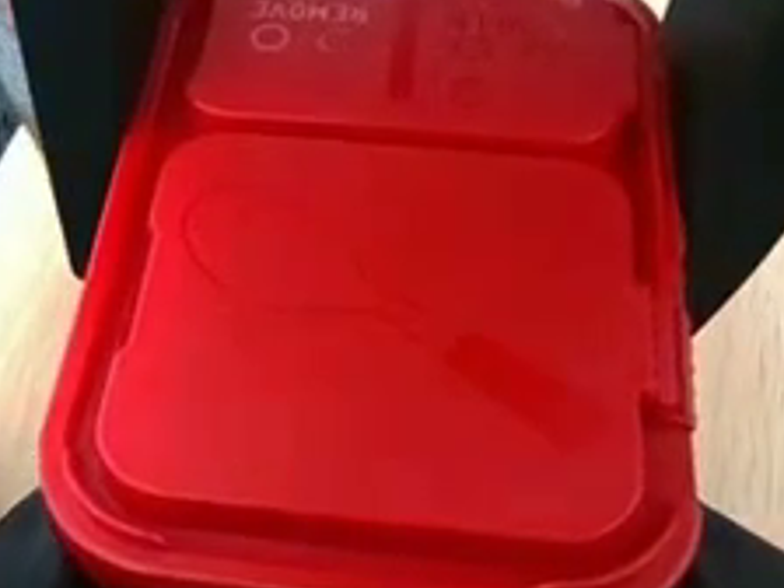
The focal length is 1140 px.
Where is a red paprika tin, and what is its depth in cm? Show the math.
Pixel: (376, 491)
Opposite edges: (57, 388), (687, 388)
Size in the image = 687 − 57 = 630 px
True size ≈ 4.4 cm
Distance from the camera = focal length × true size / size in the image = 1140 × 4.4 / 630 = 8.0 cm
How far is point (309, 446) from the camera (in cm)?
7.7
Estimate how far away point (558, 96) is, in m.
0.09
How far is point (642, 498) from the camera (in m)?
0.07
